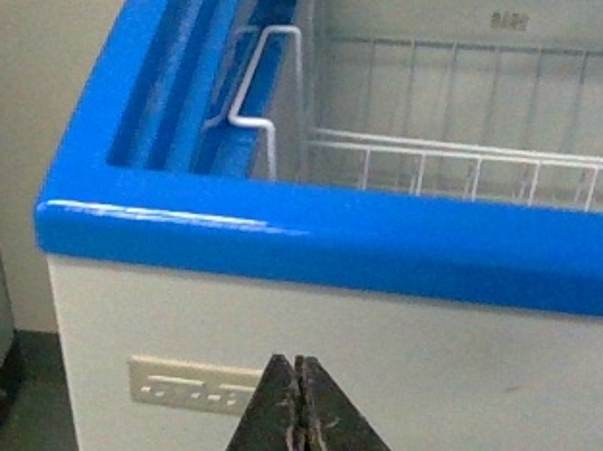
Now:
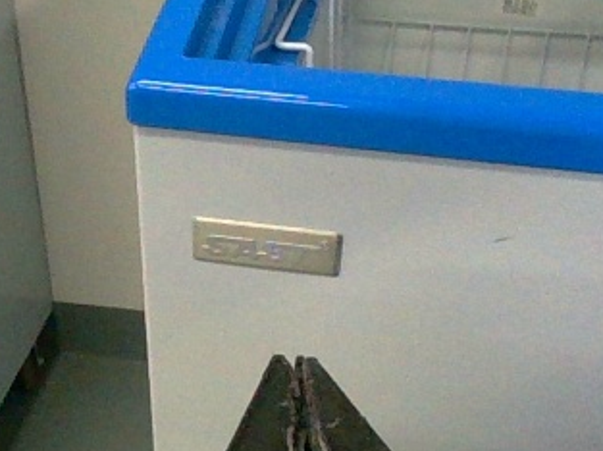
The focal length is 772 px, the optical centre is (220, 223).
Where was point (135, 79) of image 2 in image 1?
[46, 198]
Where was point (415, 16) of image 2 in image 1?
[394, 32]
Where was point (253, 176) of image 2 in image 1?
[197, 313]
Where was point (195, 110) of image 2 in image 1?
[120, 239]
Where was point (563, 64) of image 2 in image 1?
[556, 82]
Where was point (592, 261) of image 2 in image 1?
out of view
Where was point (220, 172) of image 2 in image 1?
[156, 308]
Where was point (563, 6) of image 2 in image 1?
[557, 20]
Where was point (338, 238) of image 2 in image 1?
hidden
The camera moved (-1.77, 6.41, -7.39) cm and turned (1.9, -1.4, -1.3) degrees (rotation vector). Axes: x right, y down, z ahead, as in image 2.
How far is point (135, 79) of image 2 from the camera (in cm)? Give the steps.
Match in image 1: (46, 198)
Lens distortion: small
Without the rotation = (46, 198) rotated by (-1.9, 1.4, 1.3) degrees = (66, 220)
Shift in y = 220 - 79 = 141 px
Pixels from centre = 220 - 223 = -3 px
Depth = (focal length * move down - pixels from centre * move ahead) / shift = (772 * 6.41 - (-3) * (-7.39)) / 141 = (4948.52 - 22.17) / 141 = 4926.35 / 141 = 34.9 cm
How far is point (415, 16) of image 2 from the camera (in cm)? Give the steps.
Match in image 1: (394, 32)
Lens distortion: small
Without the rotation = (394, 32) rotated by (-1.9, 1.4, 1.3) degrees = (417, 62)
Shift in y = 62 - 16 = 46 px
Pixels from centre = 62 - 223 = -161 px
Depth = (focal length * move down - pixels from centre * move ahead) / shift = (772 * 6.41 - (-161) * (-7.39)) / 46 = (4948.52 - 1189.79) / 46 = 3758.73 / 46 = 81.7 cm
